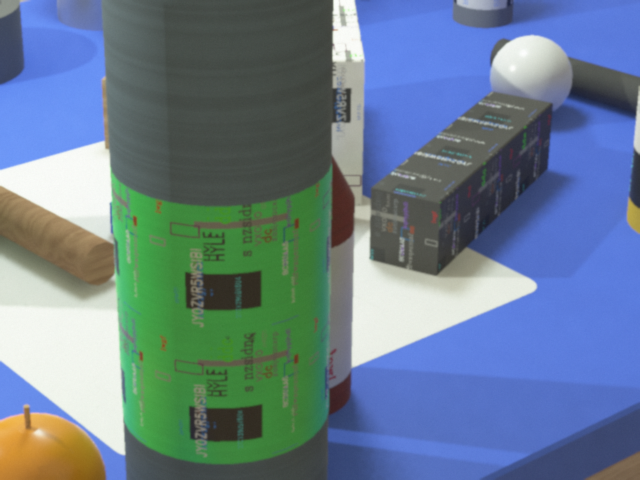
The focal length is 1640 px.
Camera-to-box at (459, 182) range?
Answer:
approximately 903 mm
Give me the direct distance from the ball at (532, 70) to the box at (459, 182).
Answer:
approximately 200 mm
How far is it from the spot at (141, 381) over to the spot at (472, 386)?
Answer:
approximately 199 mm
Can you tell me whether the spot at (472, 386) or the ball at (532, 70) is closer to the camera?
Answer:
the spot at (472, 386)
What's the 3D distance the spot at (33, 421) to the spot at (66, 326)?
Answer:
approximately 186 mm
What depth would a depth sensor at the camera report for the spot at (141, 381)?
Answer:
approximately 663 mm
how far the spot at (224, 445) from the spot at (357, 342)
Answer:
approximately 186 mm
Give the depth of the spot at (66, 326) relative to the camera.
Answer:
approximately 846 mm
